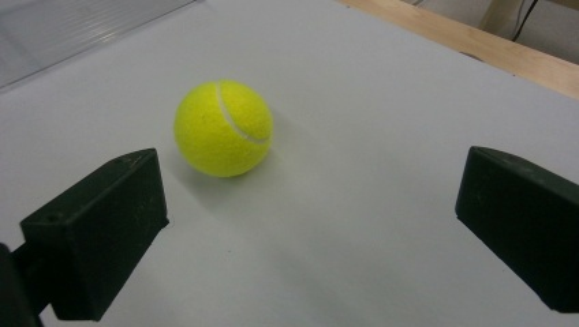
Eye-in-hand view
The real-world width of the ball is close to 0.06 meters.
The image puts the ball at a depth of 0.18 meters.
